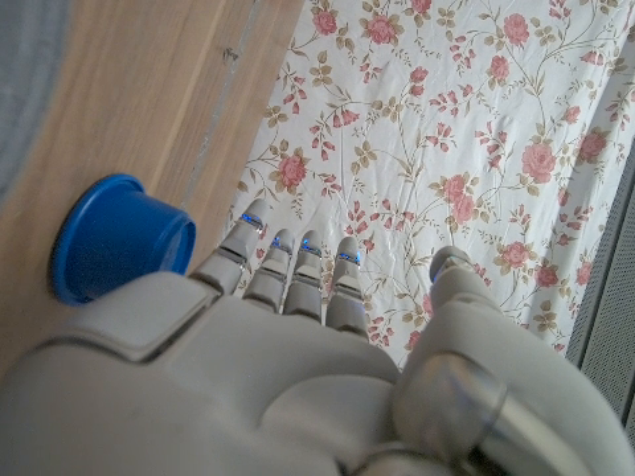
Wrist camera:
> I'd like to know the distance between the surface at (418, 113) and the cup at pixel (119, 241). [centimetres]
Straight line: 63.1 cm.
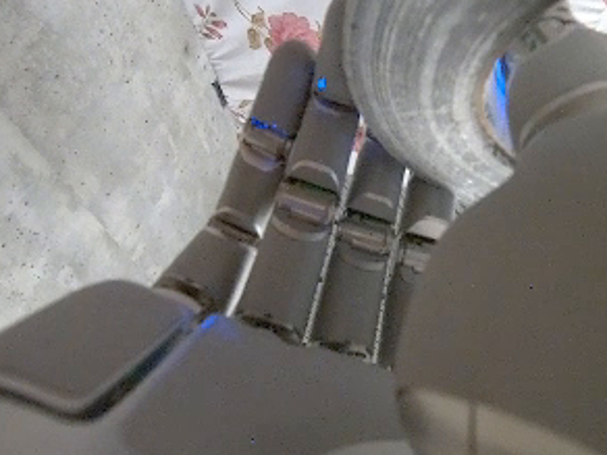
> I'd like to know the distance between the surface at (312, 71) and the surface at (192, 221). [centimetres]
Straight line: 94.8 cm.
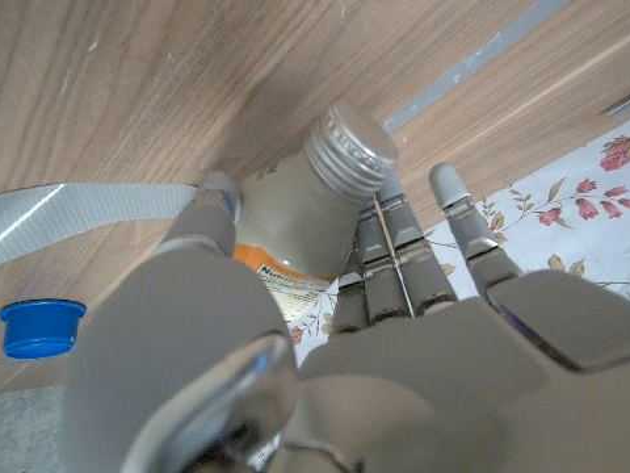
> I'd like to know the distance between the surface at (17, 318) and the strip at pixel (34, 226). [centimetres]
Straight line: 19.8 cm.
